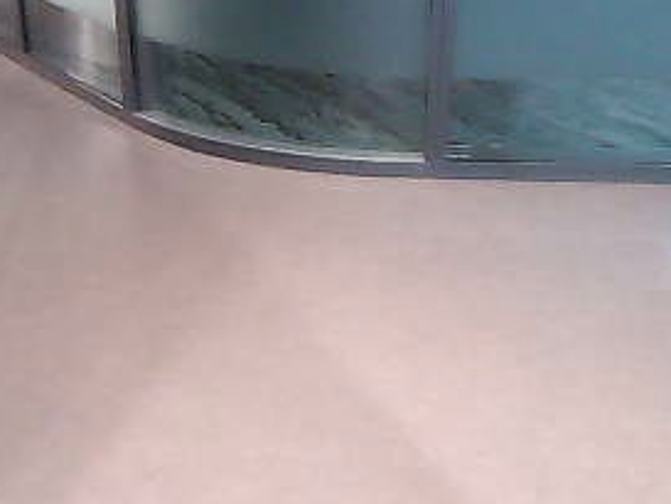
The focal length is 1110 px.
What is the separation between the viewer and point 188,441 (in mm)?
1657

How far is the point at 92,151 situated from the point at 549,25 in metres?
1.152

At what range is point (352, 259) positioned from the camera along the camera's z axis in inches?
88.61

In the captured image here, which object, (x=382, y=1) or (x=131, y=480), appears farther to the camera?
(x=382, y=1)

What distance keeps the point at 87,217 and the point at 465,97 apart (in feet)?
3.067

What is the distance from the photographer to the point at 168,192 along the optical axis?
8.374 feet

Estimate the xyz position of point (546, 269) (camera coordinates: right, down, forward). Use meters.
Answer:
(0.422, 0.035, 2.234)

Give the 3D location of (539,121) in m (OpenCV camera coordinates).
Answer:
(0.490, -0.312, 2.700)

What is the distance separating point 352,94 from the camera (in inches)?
105.83

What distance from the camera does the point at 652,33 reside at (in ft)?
8.477

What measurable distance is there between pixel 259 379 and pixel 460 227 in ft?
2.484

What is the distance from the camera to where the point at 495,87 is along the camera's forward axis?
8.739ft

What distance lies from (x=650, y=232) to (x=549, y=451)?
90.9cm

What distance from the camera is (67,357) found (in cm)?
187.4

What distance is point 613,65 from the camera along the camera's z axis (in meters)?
2.624

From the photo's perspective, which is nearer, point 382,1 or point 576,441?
point 576,441

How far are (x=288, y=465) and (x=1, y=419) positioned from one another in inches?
18.18

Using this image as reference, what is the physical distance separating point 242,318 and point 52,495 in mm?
575

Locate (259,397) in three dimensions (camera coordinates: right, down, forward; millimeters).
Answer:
(-122, 232, 1771)

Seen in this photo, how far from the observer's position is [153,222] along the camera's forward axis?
240.0 cm
